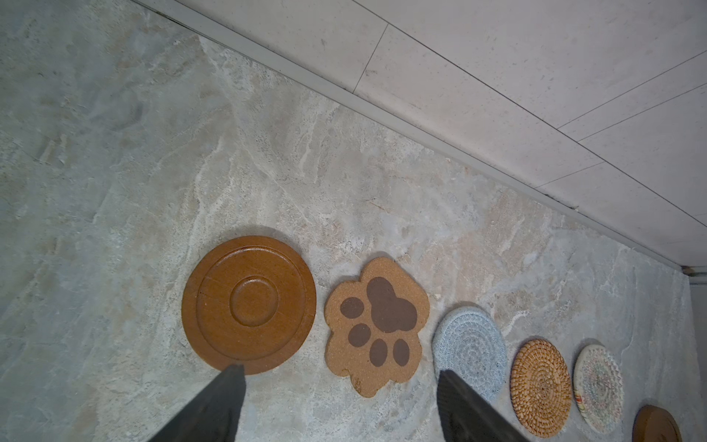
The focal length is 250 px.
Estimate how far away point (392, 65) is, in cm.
27.5
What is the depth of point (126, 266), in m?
0.197
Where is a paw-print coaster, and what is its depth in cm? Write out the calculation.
Location: (376, 325)
Endpoints: (333, 372), (419, 286)
Apparent size = sqrt((419 - 333)^2 + (372 - 286)^2) = 122 px
Physical size: about 12.2 cm
Depth = focal length * physical size / apparent size = 250 * 12.2 / 122 = 25.0 cm
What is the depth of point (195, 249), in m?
0.214
